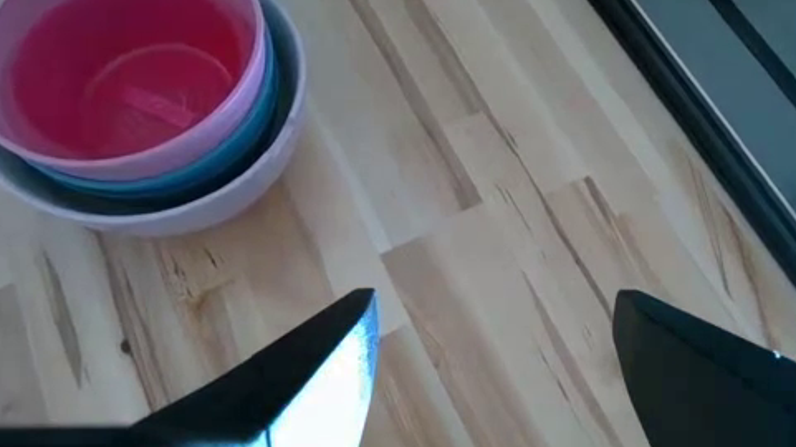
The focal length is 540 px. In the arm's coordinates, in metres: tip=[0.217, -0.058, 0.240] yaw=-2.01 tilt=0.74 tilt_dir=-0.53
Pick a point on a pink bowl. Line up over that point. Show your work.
Pink bowl: pixel (121, 68)
Where the gripper would land: (436, 401)
Error right in the image ≈ -0.210 m
Error up in the image ≈ 0.200 m
Image right, in the arm's axes = (cos(yaw), sin(yaw)) = (cos(-2.01), sin(-2.01)) = (-0.425, -0.905)
Image up, in the arm's axes = (-sin(yaw), cos(yaw)) = (0.905, -0.425)
Move = error right × image right + error up × image up = -0.210 × (-0.425, -0.905) + 0.200 × (0.905, -0.425) = (0.270, 0.105) m
New position = tip + move = (0.217, -0.058) + (0.270, 0.105) = (0.487, 0.047) m
Distance to move = √(0.270² + 0.105²) = 0.290 m
Already lined up (within 0.02 m)? 0.290 ≥ 0.02, so no
